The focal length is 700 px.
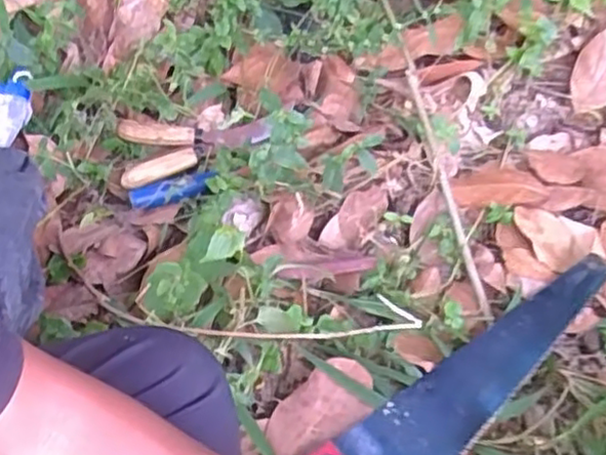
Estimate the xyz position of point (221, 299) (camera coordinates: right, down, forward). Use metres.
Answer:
(-0.076, 0.068, 0.644)

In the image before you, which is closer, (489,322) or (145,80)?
(489,322)

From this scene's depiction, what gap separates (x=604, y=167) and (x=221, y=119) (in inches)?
16.11

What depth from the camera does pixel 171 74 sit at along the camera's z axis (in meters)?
0.845

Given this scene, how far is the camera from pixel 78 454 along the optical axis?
0.323m

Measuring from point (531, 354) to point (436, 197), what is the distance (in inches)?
7.75

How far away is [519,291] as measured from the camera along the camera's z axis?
713 millimetres

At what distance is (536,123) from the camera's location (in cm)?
87.2

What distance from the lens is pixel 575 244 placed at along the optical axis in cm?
75.9

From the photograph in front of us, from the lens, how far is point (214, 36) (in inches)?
32.68

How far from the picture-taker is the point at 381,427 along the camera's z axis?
60.6 centimetres

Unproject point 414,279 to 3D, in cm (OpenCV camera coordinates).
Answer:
(10.5, 5.3, 72.2)

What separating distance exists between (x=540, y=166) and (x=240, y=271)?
366mm

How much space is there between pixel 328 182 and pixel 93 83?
1.009 feet

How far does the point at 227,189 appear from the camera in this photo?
716mm

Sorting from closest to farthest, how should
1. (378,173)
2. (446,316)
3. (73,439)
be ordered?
(73,439)
(446,316)
(378,173)

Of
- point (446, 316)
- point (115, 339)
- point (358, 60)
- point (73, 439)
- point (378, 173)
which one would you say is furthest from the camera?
point (358, 60)

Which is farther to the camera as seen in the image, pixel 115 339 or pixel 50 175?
pixel 50 175

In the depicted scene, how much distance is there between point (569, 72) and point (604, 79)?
0.036 metres

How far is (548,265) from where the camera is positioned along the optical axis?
737 mm

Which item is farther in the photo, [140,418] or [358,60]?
[358,60]

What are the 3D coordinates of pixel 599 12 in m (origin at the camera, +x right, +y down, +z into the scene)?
(0.304, -0.224, 0.837)

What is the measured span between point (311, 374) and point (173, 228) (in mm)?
210
